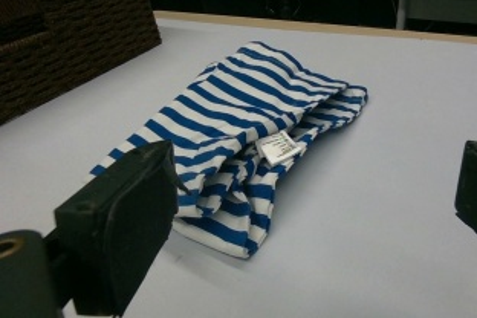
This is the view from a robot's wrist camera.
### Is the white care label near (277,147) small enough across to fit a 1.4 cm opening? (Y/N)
N

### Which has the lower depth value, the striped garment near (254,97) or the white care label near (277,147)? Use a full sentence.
Comparing how far the striped garment near (254,97) and the white care label near (277,147) are from the camera, the nearer is the white care label.

